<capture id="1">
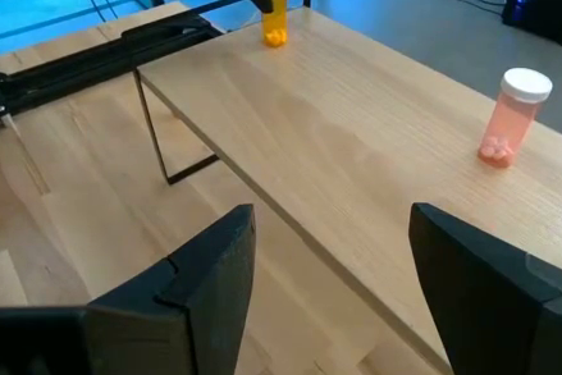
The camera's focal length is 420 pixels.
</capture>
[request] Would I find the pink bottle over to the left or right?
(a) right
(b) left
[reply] (a)
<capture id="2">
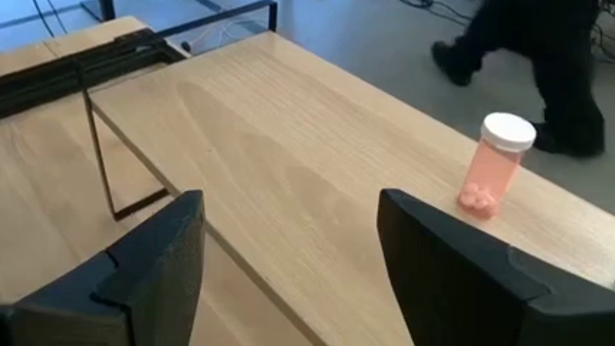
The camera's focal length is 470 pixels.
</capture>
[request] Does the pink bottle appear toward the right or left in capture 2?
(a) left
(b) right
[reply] (b)
